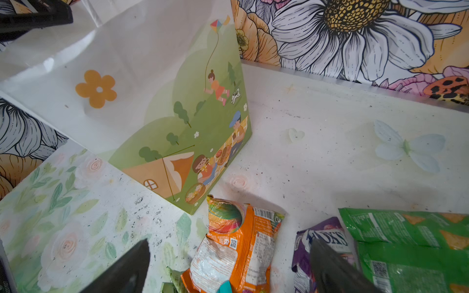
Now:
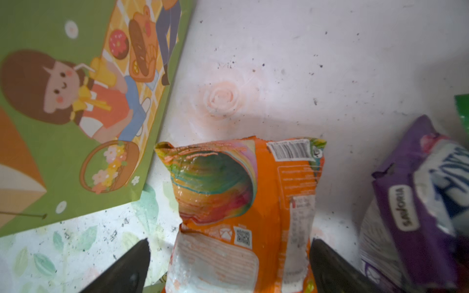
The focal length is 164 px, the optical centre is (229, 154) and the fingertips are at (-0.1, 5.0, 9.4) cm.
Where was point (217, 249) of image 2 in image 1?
[220, 248]
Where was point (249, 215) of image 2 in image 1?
[237, 232]
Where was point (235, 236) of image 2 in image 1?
[230, 243]
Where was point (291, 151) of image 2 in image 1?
[263, 213]
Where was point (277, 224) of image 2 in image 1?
[249, 241]
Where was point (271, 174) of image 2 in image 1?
[251, 219]
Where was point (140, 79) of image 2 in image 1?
[218, 164]
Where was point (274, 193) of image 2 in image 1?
[250, 226]
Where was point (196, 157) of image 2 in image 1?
[222, 203]
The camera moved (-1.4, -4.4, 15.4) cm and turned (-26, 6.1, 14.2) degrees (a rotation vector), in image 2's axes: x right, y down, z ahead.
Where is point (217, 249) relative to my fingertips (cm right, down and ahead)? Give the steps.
In image 1: (220, 248)
Lens distortion: small
With the camera's turn undone = (220, 248) rotated by (26, -6.1, -14.2) degrees = (216, 167)
Shift in y = 167 − 249 = -82 px
Pixels from centre = 167 − 154 = 13 px
Depth = (focal length × move down − pixels from centre × move ahead) ÷ shift = (164 × (-4.4) − 13 × 15.4) ÷ (-82) = (-721.6 − 200.2) ÷ (-82) = -921.8 ÷ (-82) = 11.2 cm
Right of the camera ≈ -0.9 cm
Down from the camera ≈ 6.0 cm
Offset = (right, down, depth) − fingertips = (-0.9, 6.0, 11.2) − (-0.1, 5.0, 9.4) = (-0.8, 1.0, 1.8) cm
If I closed now, would that point be between the fingertips? maybe
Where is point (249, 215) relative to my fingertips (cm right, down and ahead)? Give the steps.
In image 1: (237, 232)
Lens distortion: small, but non-square pixels can throw off triangulation
Estimated depth ≈ 9.7 cm
Right of the camera ≈ 1.1 cm
Down from the camera ≈ 3.3 cm
Offset = (right, down, depth) − fingertips = (1.1, 3.3, 9.7) − (-0.1, 5.0, 9.4) = (1.2, -1.7, 0.3) cm
If I closed now, would that point be between the fingertips? maybe
